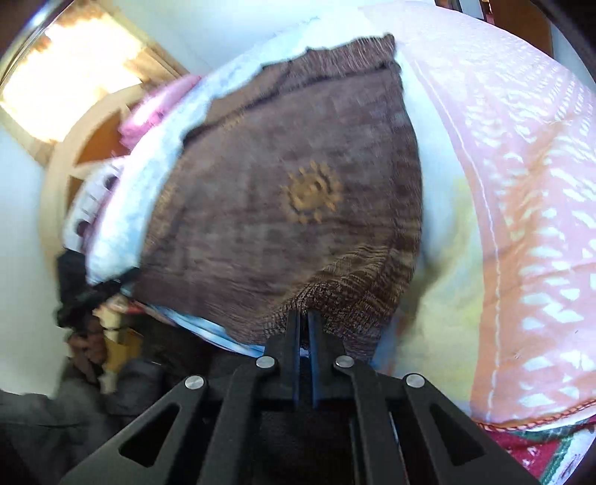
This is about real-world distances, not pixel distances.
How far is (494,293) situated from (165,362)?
1.112 ft

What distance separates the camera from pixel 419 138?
14.7 cm

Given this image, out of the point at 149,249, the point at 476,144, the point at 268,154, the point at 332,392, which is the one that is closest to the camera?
the point at 332,392

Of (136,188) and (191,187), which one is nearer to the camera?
(191,187)

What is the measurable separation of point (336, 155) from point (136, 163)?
2.887 feet

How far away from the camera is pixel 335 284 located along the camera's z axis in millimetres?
124

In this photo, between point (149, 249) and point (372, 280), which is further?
point (149, 249)

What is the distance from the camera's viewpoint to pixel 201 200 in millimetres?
251

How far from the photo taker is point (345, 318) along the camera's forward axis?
0.399ft

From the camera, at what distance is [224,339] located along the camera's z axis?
0.206m

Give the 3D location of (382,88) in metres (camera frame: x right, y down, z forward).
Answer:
(0.083, -0.169, 0.174)

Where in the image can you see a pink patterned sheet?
[522,187]

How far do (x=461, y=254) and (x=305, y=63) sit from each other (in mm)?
376

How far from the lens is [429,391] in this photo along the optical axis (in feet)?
0.188

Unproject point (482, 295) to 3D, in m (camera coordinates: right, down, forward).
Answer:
(0.093, 0.020, 0.088)

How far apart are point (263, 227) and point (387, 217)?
0.332ft

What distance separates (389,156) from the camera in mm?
151

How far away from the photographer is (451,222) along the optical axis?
0.391ft

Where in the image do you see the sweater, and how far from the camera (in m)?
[283, 209], 0.186 m

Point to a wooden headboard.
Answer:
(71, 149)
